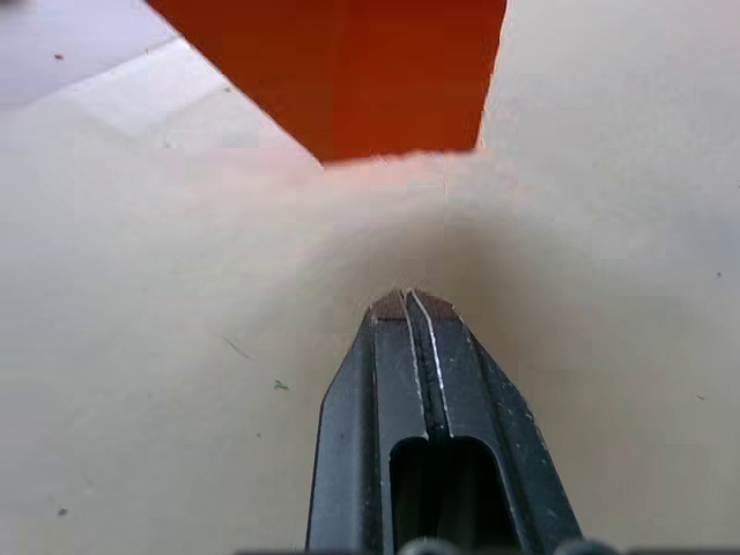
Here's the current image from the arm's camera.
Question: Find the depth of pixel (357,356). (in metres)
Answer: 0.073 metres

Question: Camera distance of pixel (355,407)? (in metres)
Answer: 0.064 metres

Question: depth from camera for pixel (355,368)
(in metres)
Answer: 0.071 metres

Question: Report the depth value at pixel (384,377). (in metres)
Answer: 0.066 metres

